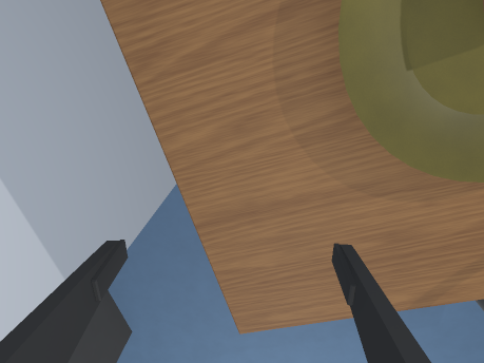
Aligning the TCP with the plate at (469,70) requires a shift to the right.
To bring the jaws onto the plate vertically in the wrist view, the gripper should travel 67 mm up.
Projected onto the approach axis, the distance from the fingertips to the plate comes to 100 mm.
